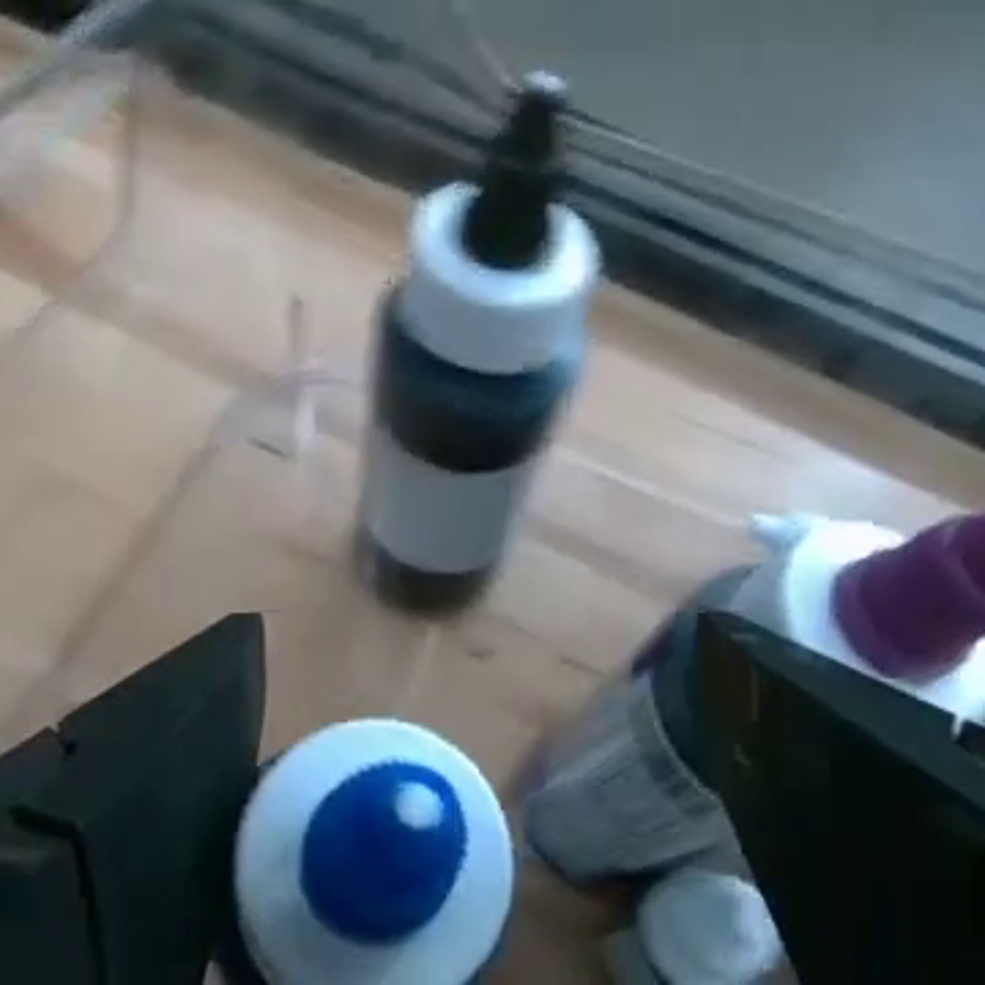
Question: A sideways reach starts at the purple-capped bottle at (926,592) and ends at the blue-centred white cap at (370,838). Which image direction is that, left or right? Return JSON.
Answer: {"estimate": "left"}

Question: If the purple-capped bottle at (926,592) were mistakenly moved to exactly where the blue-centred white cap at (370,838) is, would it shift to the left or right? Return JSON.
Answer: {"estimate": "left"}

